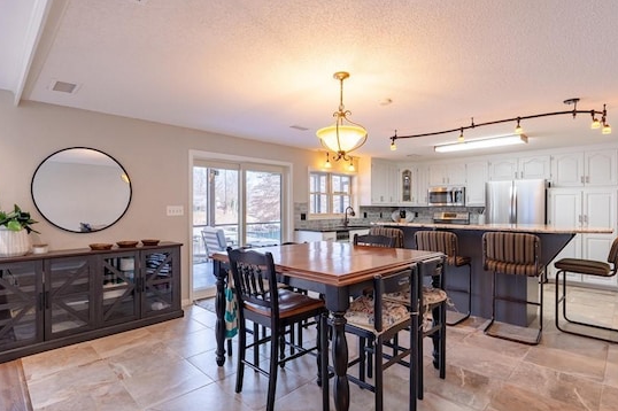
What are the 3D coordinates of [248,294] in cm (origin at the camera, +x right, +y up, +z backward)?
(-39, -57, -214)

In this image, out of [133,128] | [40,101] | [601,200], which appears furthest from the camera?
[601,200]

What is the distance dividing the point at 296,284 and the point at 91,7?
71.9 inches

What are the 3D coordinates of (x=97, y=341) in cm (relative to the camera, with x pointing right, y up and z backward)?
(-195, -125, -304)

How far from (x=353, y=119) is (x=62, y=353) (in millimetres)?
3574

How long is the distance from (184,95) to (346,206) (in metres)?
4.19

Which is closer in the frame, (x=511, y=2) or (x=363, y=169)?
(x=511, y=2)

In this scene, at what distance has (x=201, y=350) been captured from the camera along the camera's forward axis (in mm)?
2869

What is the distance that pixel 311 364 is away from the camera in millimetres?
2652

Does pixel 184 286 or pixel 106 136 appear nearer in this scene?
pixel 106 136

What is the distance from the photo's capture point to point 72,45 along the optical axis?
2.06 m

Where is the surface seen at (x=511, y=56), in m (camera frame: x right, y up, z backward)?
(1.34, 0.98, -2.28)

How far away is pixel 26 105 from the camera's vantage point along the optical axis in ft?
10.0

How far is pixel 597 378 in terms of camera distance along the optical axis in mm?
2479

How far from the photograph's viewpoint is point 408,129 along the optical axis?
4.34 meters

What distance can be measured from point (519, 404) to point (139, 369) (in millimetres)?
2636

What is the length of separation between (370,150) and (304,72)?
3.67m

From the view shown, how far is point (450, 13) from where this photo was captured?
1.77 metres

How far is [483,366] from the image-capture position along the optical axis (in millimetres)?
2639

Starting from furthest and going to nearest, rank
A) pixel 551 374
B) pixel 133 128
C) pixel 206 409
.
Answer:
pixel 133 128 > pixel 551 374 > pixel 206 409

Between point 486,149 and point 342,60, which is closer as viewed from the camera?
point 342,60

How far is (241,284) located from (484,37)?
2108 mm

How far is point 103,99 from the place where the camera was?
3.09 metres
